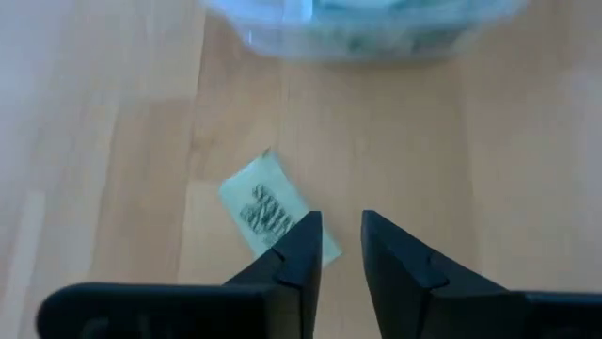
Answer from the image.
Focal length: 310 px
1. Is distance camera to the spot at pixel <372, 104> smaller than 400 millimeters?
yep
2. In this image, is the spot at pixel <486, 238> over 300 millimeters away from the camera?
nope
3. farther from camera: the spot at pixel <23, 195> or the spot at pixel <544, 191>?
spot at pixel <23, 195>
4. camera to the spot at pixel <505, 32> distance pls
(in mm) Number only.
159
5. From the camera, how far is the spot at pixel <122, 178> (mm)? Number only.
164
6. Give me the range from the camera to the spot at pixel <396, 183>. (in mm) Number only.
147
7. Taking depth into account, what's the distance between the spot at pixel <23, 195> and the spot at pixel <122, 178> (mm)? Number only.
60
